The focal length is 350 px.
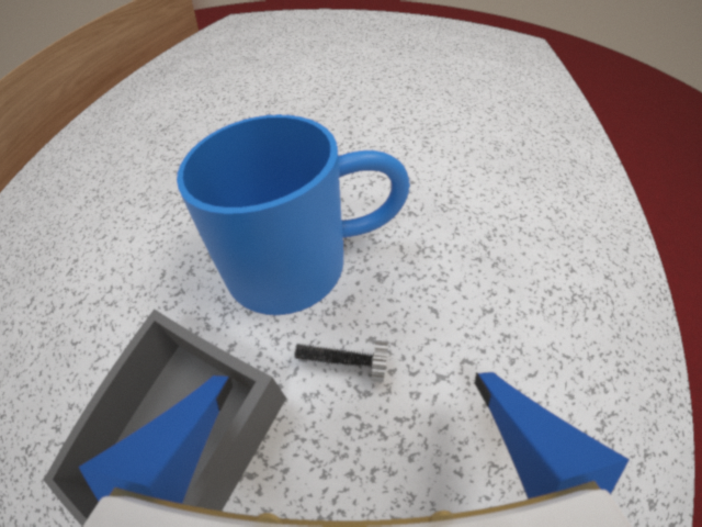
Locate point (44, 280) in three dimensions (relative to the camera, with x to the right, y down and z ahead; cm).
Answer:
(-23.3, 1.3, 19.8)

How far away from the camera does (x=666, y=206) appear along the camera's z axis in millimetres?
1176

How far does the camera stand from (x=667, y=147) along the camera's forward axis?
1.52 meters

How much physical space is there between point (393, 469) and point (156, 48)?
840mm

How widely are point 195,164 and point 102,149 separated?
0.834 feet

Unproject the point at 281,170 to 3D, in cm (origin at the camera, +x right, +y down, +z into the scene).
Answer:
(-3.9, -5.2, 19.1)

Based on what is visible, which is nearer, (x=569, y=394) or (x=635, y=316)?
(x=569, y=394)

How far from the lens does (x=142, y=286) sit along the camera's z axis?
0.19 meters

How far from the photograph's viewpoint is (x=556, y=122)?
1.015 feet

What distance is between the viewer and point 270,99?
33.2 centimetres

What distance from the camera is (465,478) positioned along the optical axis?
0.426 ft

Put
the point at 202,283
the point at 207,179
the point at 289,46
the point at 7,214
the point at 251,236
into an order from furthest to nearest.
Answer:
the point at 289,46 → the point at 7,214 → the point at 202,283 → the point at 207,179 → the point at 251,236

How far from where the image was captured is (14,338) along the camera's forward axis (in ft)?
0.55

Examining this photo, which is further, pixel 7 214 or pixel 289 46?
pixel 289 46

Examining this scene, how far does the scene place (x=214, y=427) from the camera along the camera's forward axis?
14.2 centimetres

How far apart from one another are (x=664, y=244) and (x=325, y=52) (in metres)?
1.46

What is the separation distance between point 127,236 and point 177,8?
71.6cm

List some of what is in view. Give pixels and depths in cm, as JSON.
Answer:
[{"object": "tray", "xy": [155, 390], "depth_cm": 15.2}, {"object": "mug", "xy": [286, 232], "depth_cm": 13.6}, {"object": "bolt", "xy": [347, 357], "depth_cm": 15.5}]
